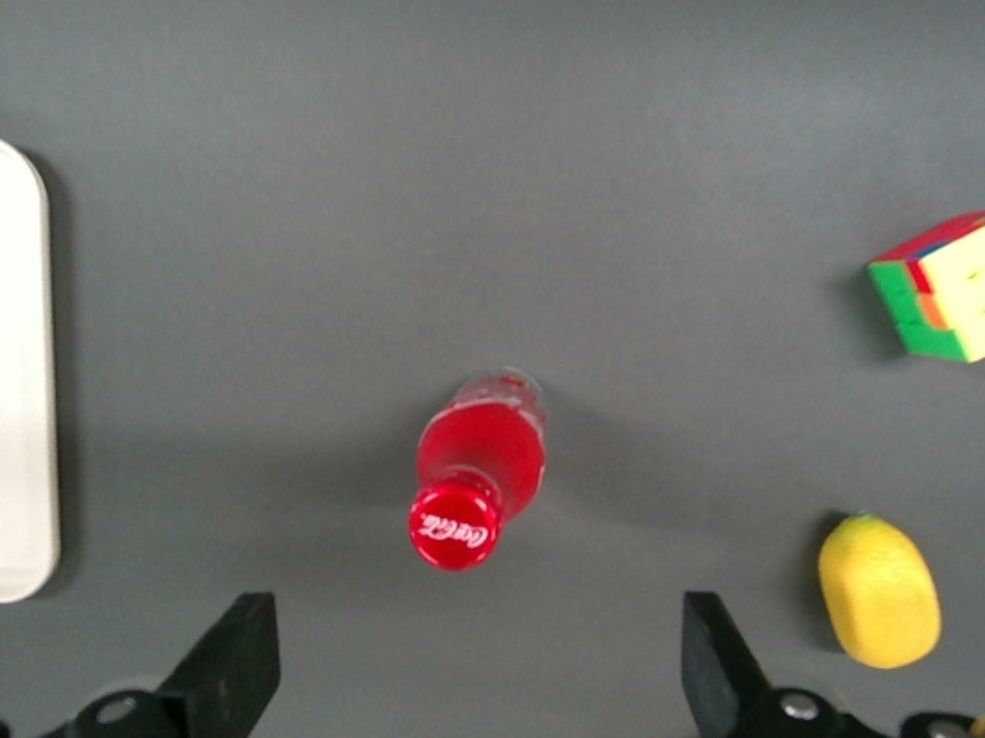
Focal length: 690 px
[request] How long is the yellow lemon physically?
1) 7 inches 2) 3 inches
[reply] 2)
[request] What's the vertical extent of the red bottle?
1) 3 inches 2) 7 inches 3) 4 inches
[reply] 2)
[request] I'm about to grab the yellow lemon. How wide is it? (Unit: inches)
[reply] 2 inches
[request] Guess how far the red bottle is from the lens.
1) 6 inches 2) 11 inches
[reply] 2)
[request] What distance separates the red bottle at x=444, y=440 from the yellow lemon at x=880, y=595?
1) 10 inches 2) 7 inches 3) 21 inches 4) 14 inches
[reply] 1)
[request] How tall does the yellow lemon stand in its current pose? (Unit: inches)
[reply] 2 inches
